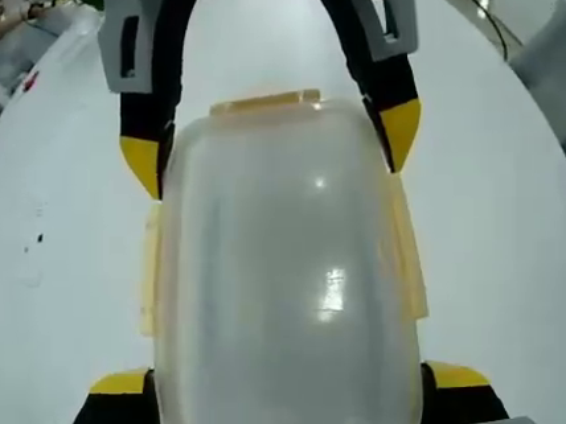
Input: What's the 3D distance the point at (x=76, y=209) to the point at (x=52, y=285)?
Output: 84 millimeters.
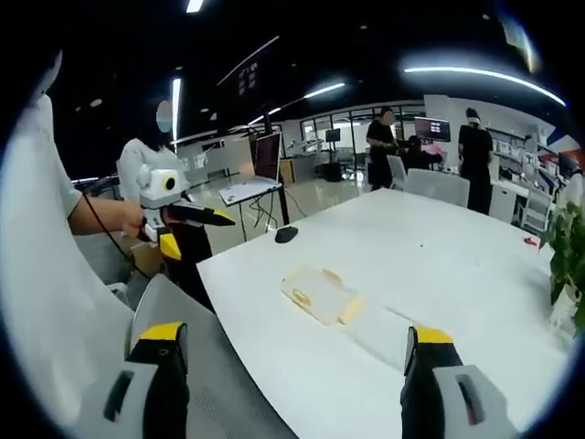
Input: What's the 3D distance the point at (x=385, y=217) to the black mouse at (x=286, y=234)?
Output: 430 millimeters.
